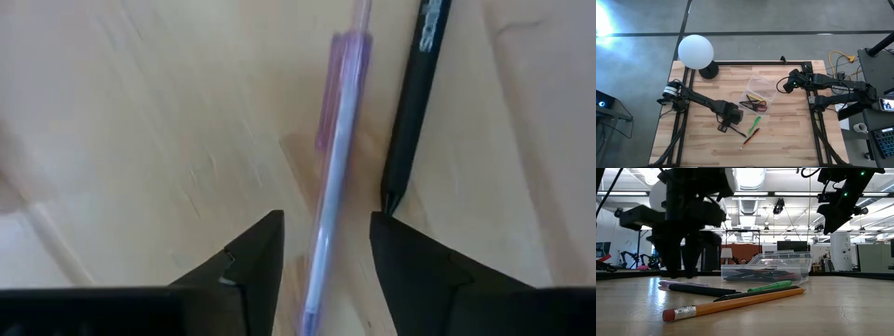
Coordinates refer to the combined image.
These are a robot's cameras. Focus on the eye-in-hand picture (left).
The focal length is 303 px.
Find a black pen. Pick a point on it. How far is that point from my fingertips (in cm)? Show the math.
Where the fingertips would meet: at (328, 223), depth ≈ 11.0 cm
Black pen: at (415, 102), depth ≈ 11.7 cm
Ahead = object depth - fingertip depth = 11.7 - 11.0 = 0.7 cm
Right of the fingertips ≈ 3.5 cm
Down from the fingertips ≈ -4.6 cm
Total distance = √(ahead² + right² + down²) = √(0.7² + 3.5² + (-4.6)²) = 5.8 cm
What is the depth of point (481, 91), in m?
0.121
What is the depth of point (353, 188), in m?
0.127
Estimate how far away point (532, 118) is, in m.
0.125
